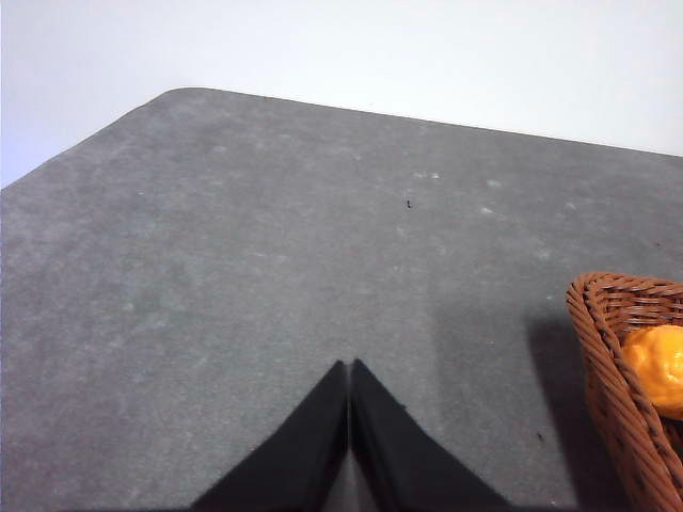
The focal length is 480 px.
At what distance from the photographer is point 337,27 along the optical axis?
66.6cm

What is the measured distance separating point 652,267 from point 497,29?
386 mm

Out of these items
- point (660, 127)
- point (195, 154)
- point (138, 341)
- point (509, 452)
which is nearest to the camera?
point (509, 452)

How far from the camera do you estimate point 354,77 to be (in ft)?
2.29

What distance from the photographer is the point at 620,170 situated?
2.092ft

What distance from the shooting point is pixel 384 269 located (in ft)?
1.25

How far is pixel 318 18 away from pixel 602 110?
0.42 m

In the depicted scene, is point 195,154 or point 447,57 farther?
point 447,57

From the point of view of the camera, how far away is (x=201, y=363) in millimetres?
279

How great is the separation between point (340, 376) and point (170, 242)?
0.951ft

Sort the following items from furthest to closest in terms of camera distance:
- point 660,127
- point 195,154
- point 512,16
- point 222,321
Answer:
point 660,127, point 512,16, point 195,154, point 222,321

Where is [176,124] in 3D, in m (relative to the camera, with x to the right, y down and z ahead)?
(-0.217, -0.160, 0.592)

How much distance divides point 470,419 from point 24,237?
1.106ft

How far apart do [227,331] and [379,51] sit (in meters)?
0.51

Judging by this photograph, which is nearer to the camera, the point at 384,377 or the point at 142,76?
the point at 384,377

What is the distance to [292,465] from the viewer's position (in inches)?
3.09

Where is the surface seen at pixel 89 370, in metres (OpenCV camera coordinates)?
(-0.145, 0.063, 0.265)

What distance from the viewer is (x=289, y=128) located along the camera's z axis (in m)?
0.63

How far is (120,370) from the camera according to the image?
0.27 meters

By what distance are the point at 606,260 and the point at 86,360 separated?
40.9cm

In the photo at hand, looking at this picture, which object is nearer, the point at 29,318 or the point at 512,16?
the point at 29,318

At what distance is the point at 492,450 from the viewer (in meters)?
0.25

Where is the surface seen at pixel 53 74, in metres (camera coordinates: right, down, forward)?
(-0.456, -0.274, 0.735)
